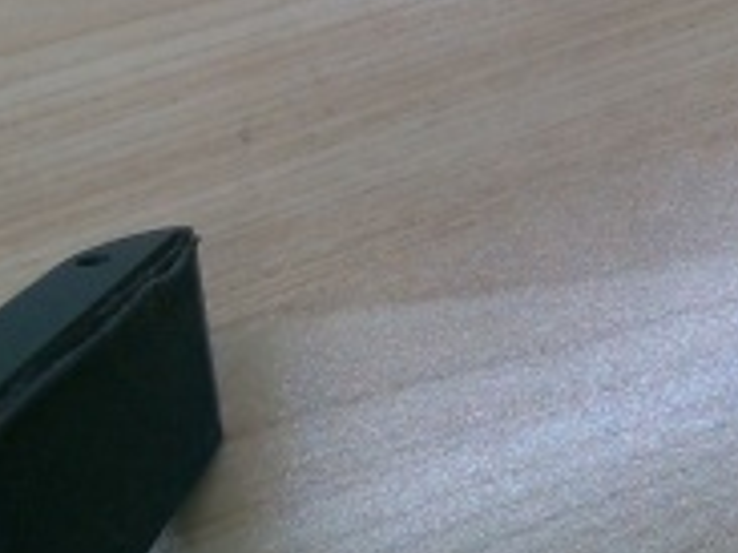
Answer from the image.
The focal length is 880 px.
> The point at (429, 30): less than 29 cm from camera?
Yes.
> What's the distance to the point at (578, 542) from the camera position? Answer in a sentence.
From the viewpoint of this photo, the point at (578, 542) is 9.1 cm away.
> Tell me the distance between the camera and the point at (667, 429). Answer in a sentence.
The distance between the lens and the point at (667, 429) is 9.4 cm.
